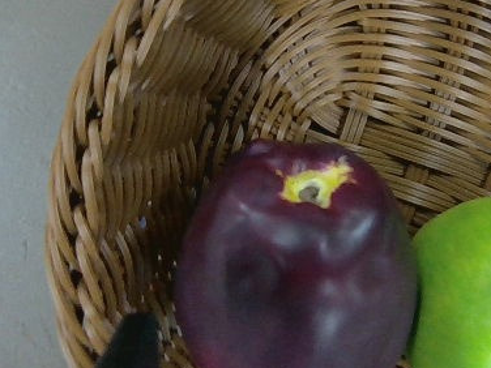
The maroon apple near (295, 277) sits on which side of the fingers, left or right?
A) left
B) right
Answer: A
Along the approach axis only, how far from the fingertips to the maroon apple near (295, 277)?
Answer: 8 millimeters
